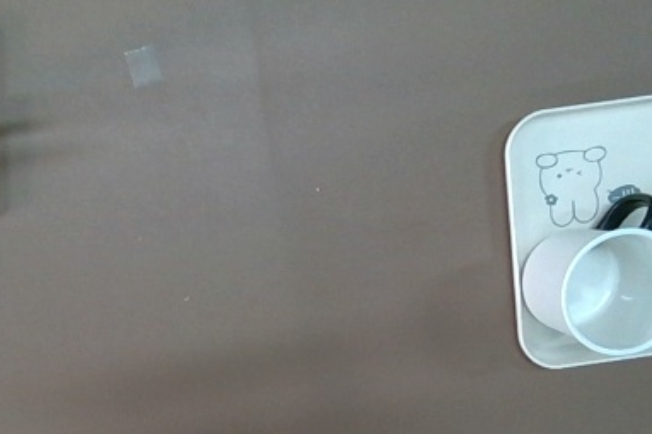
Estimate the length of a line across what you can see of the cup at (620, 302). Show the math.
True size ≈ 10.3 cm
Opposite edges: (582, 229), (644, 349)
Size in the image = √((644 − 582)² + (349 − 229)²) = 135 px
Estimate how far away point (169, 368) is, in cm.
57.5
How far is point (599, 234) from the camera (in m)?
0.49
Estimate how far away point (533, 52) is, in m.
0.54
